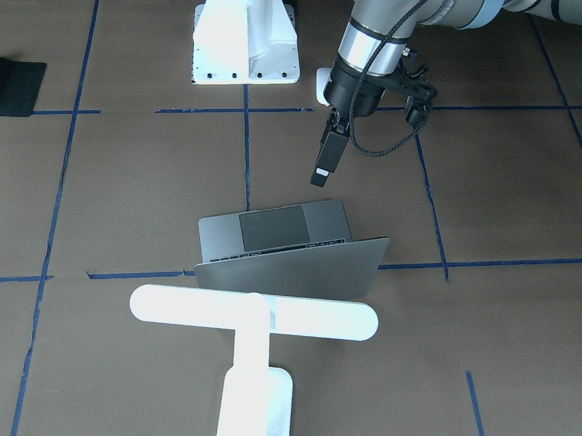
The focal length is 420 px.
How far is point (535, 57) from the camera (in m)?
1.115
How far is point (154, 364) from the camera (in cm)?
75.5
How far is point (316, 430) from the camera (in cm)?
72.3
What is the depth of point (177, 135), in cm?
96.3
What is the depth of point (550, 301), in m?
0.841
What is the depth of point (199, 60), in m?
1.042
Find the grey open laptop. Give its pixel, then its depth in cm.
(306, 253), 64.1 cm
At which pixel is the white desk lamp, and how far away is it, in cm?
(256, 401), 41.6 cm
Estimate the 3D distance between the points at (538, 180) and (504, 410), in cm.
51.8
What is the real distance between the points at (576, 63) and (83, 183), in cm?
127.7
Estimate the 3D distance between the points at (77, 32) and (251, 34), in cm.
47.0
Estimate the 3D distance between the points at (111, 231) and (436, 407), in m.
0.705
